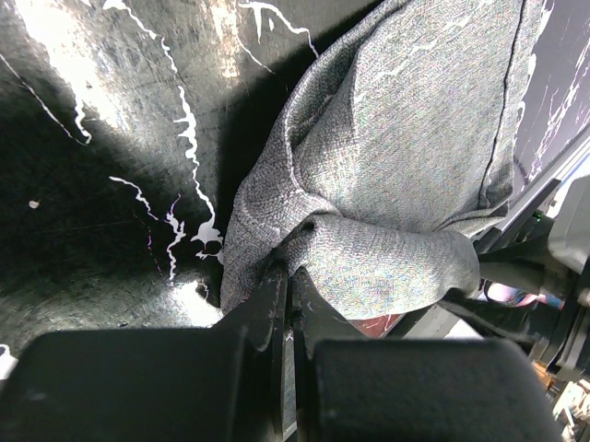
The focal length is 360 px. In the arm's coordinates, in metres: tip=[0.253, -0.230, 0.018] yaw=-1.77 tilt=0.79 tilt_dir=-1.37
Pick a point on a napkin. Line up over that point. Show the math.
Napkin: pixel (396, 138)
Where the gripper would land: (276, 259)
Gap right in the picture: about 0.072 m
Gap up in the picture: about 0.038 m
Picture right, in the arm's axes = (cos(yaw), sin(yaw)) = (cos(-1.77), sin(-1.77)) = (-0.198, -0.980)
Picture up, in the arm's axes = (-sin(yaw), cos(yaw)) = (0.980, -0.198)
Move = gap right * picture right + gap up * picture up = 0.072 * (-0.198, -0.980) + 0.038 * (0.980, -0.198) = (0.023, -0.078) m
Target = tip + move = (0.253, -0.230) + (0.023, -0.078) = (0.276, -0.308) m
Distance to move = sqrt(0.023^2 + (-0.078)^2) = 0.081 m
Lined up before moving (within 0.02 m)? 0.081 >= 0.02, so no
